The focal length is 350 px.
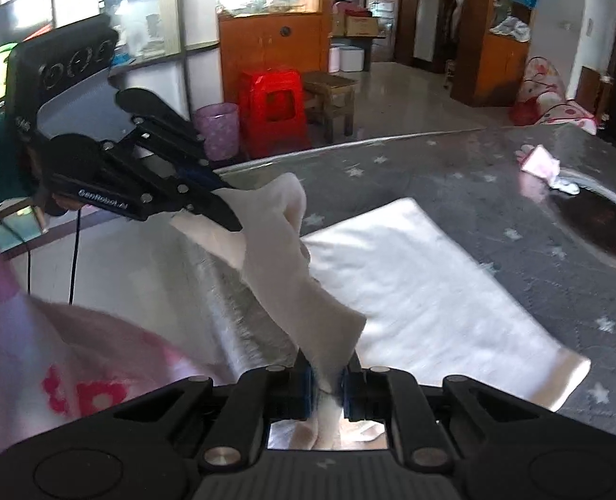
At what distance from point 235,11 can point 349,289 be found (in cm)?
216.2

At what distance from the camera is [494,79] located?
2974 mm

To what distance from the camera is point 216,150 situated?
6.017ft

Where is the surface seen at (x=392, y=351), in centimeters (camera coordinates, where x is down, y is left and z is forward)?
(8.0, -6.7, 26.7)

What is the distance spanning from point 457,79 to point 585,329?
3.606 m

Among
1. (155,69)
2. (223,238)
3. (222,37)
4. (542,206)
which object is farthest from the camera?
(222,37)

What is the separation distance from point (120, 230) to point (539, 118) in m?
3.365

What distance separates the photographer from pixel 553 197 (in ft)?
1.583

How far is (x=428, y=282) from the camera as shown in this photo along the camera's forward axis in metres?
0.325

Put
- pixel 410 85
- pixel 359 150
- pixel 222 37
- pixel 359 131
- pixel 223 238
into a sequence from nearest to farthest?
pixel 223 238
pixel 359 150
pixel 222 37
pixel 359 131
pixel 410 85

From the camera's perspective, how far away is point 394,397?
0.076m

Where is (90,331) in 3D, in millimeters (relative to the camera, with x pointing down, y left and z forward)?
(68, 191, 261)

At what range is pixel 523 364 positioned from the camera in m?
0.250

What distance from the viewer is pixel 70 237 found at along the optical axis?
1.429 meters

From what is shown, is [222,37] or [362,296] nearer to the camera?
[362,296]

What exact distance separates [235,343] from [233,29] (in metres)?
2.046

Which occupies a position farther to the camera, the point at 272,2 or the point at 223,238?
the point at 272,2

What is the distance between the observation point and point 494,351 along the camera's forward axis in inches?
10.31

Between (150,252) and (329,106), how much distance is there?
1.354m

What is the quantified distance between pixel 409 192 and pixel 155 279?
1.162 m

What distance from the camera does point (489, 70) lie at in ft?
9.450

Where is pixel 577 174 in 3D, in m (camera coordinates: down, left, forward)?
(-0.168, -0.557, 0.568)

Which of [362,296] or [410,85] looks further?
[410,85]
